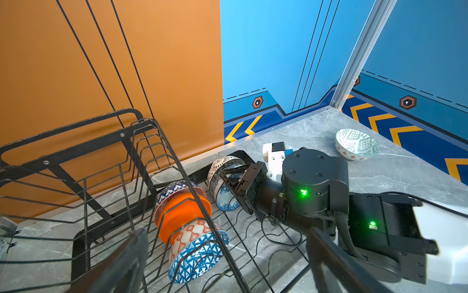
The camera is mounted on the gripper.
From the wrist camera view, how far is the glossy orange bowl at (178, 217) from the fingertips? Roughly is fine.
25 cm

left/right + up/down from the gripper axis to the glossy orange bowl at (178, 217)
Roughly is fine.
left: 9 cm, then down: 17 cm

